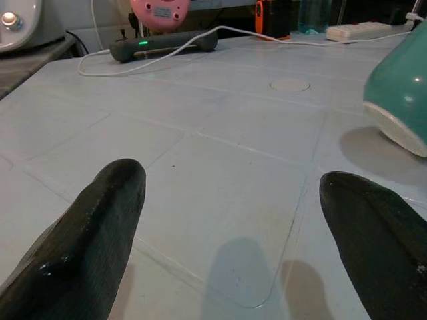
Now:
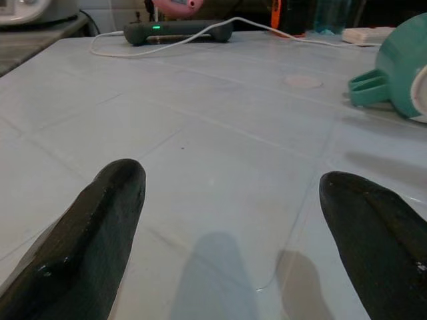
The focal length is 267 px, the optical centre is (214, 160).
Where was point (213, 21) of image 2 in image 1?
[198, 31]
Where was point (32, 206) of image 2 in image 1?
[29, 238]
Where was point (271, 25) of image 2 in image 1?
[255, 29]
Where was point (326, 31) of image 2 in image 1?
[310, 30]
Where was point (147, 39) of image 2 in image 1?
[135, 54]
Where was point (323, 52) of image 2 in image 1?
[309, 52]
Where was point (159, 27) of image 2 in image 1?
[145, 42]
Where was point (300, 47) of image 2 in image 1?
[286, 50]
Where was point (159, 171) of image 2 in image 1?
[153, 190]
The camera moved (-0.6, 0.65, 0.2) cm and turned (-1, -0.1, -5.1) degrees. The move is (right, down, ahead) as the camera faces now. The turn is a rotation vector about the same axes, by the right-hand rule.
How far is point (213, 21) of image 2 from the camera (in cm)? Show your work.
In image 1: (198, 31)
Lens distortion: small
Corrected for the turn = (198, 31) rotated by (1, 0.1, 5.1) degrees = (210, 24)
Parallax in x = 210 - 213 = -3 px, too small to triangulate
Depth by eye ≈ 50.4 cm
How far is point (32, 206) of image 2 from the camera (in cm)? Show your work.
In image 1: (29, 238)
Lens distortion: small
Corrected for the turn = (29, 238) rotated by (1, 0.1, 5.1) degrees = (25, 216)
Parallax in y = 216 - 206 = 10 px
Pixels from centre = 216 - 160 = 56 px
Depth = (focal length * move down - pixels from centre * move ahead) / parallax = (267 * 0.65 - 56 * 0.2) / 10 = (173.55 - 11.2) / 10 = 162.35 / 10 = 16.2 cm
